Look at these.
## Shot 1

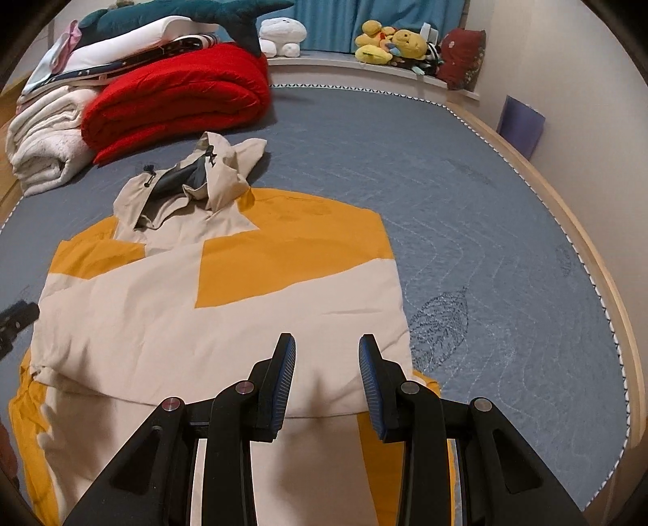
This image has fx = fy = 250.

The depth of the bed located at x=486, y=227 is 399 millimeters.
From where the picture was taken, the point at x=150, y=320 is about 236 millimeters away.
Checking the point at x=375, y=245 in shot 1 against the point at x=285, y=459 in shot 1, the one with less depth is the point at x=285, y=459 in shot 1.
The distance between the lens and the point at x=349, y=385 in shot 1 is 219 millimeters.
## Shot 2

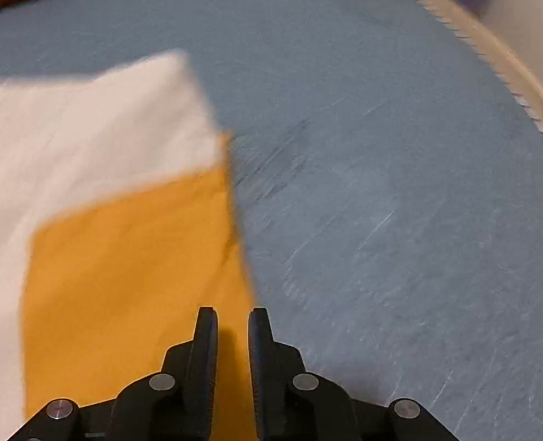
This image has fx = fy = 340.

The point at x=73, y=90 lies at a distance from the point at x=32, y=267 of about 209 millimeters.
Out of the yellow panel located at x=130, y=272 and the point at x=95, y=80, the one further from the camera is the point at x=95, y=80.
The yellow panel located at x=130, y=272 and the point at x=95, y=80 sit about 239 millimeters from each other.
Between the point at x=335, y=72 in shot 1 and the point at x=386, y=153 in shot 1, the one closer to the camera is the point at x=386, y=153 in shot 1.
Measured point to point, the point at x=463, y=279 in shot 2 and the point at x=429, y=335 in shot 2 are 68 millimeters apart.
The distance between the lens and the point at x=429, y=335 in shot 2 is 226 millimeters.
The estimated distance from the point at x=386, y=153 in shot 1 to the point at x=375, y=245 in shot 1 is 327 millimeters.
